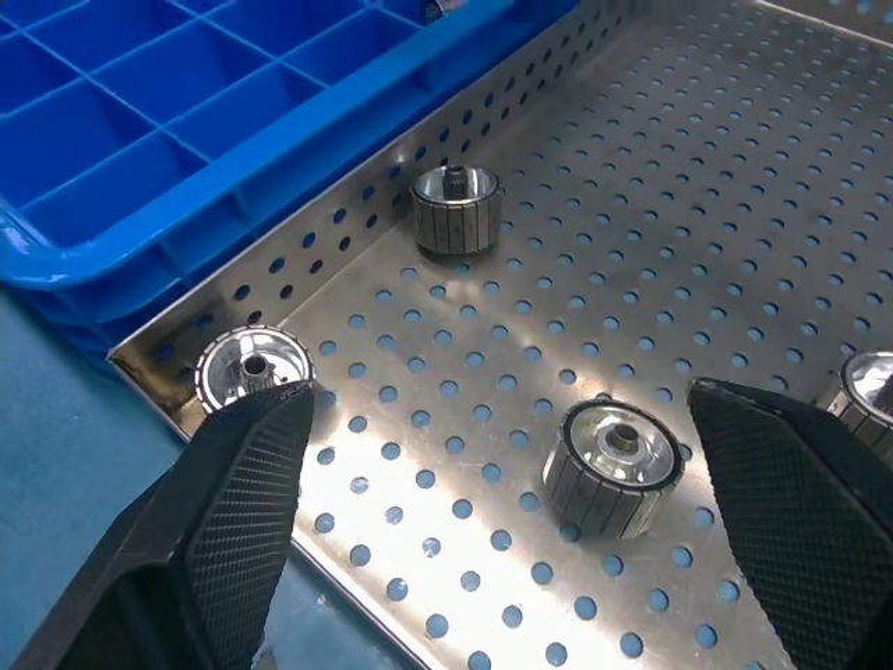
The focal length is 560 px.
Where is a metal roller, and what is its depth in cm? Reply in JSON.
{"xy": [611, 473], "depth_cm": 16.1}
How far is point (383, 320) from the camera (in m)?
0.226
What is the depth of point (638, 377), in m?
0.214
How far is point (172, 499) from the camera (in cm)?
6.4
